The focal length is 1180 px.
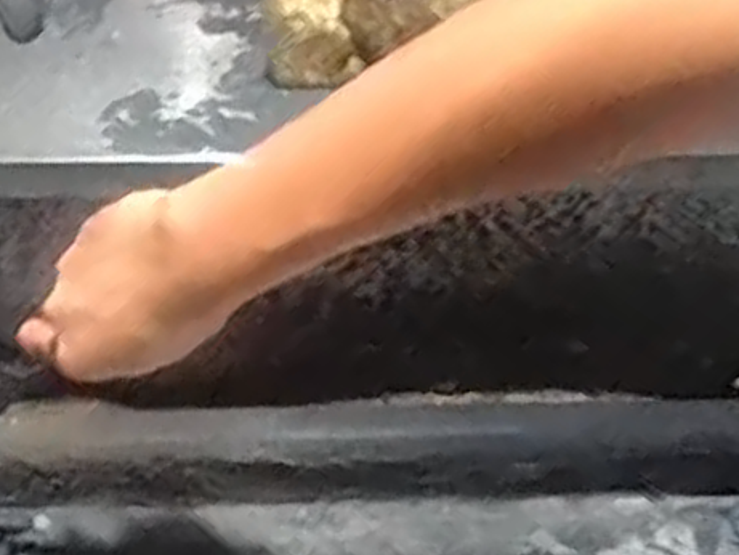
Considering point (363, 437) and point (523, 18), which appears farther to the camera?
point (363, 437)

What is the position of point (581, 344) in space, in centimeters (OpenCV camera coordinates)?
(16.4, 5.1, 97.5)

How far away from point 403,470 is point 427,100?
41.4cm

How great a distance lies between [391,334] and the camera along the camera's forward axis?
946mm

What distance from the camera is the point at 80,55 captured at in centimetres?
75.5

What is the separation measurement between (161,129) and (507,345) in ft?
1.212

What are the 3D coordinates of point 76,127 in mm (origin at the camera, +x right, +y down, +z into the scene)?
(-180, -92, 712)

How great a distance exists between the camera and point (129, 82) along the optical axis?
74.3 centimetres

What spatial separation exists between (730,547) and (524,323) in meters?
0.214

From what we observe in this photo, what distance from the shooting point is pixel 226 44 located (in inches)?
30.40

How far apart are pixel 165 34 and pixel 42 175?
14.4cm

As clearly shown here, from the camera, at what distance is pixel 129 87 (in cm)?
73.9

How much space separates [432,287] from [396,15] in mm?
264

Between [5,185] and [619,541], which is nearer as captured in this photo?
[5,185]

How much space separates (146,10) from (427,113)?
16.54 inches

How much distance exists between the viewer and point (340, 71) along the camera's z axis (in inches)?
28.96

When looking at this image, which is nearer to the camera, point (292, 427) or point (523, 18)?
point (523, 18)

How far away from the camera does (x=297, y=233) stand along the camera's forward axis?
0.485 metres

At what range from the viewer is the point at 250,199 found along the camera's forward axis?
0.485 metres

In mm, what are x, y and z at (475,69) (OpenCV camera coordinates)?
(37, -74, 428)

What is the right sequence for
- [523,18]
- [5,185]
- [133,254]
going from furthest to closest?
[5,185] → [133,254] → [523,18]

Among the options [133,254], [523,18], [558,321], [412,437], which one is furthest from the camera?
[558,321]

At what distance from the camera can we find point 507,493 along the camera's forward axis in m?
0.868
